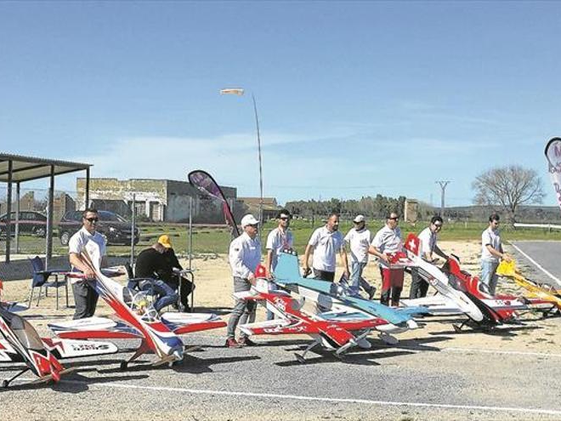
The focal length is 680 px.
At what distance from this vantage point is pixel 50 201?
18401mm

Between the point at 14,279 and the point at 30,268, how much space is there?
11.0 feet

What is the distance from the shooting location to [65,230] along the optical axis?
29.6 metres

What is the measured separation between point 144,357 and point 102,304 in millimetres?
5480

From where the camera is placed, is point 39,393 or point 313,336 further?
point 313,336

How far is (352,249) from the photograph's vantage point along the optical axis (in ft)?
40.1

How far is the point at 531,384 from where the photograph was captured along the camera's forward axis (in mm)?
7503

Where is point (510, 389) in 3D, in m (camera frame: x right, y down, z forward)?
(2.43, 1.89, 7.27)

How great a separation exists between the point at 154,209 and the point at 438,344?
4674cm

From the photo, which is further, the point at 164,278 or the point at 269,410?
the point at 164,278

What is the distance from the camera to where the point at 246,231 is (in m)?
9.35

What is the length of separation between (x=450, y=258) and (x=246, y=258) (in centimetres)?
371

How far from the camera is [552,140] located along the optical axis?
1511cm

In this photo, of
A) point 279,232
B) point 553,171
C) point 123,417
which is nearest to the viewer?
point 123,417

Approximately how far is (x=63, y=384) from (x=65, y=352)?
1.09 feet

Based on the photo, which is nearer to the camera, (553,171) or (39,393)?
(39,393)

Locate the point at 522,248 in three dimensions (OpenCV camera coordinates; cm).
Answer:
(1269, 201, 3612)

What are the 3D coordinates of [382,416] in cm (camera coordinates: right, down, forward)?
(93, 188, 626)

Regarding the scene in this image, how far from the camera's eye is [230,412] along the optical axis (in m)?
6.31

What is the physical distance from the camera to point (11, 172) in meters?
20.8

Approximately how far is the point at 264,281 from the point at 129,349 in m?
1.97

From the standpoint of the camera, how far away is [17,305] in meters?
7.30

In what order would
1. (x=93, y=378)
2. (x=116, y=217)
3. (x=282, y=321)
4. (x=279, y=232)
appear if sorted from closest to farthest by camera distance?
(x=93, y=378)
(x=282, y=321)
(x=279, y=232)
(x=116, y=217)
